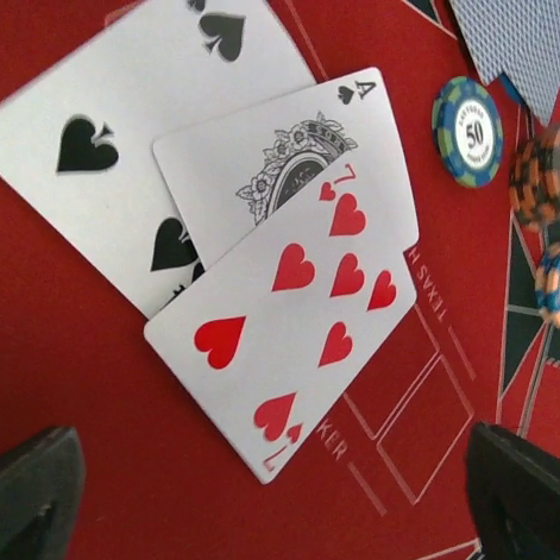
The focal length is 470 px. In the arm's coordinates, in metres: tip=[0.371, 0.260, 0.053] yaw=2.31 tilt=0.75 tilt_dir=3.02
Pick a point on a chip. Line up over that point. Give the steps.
Chip: at (470, 130)
Spot straight below the gripper: (204, 420)
Error right in the image ≈ 0.107 m
Error up in the image ≈ 0.096 m
Image right, in the arm's axes = (cos(yaw), sin(yaw)) = (cos(2.31), sin(2.31)) = (-0.674, 0.739)
Image up, in the arm's axes = (-sin(yaw), cos(yaw)) = (-0.739, -0.674)
Move = error right × image right + error up × image up = 0.107 × (-0.674, 0.739) + 0.096 × (-0.739, -0.674) = (-0.143, 0.014) m
New position = tip + move = (0.371, 0.260) + (-0.143, 0.014) = (0.228, 0.274) m
Length of the move = √((-0.143)² + 0.014²) = 0.144 m
Lined up before the move (within 0.02 m)? 0.144 ≥ 0.02, so no
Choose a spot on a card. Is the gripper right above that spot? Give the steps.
Card: at (274, 332)
Spot straight below the gripper: (204, 420)
Error right in the image ≈ 0.021 m
Error up in the image ≈ 0.021 m
Image right, in the arm's axes = (cos(yaw), sin(yaw)) = (cos(2.31), sin(2.31)) = (-0.674, 0.739)
Image up, in the arm's axes = (-sin(yaw), cos(yaw)) = (-0.739, -0.674)
Move = error right × image right + error up × image up = 0.021 × (-0.674, 0.739) + 0.021 × (-0.739, -0.674) = (-0.030, 0.001) m
New position = tip + move = (0.371, 0.260) + (-0.030, 0.001) = (0.341, 0.261) m
Length of the move = √((-0.030)² + 0.001²) = 0.030 m
Lined up (within 0.02 m)? 0.030 ≥ 0.02, so no
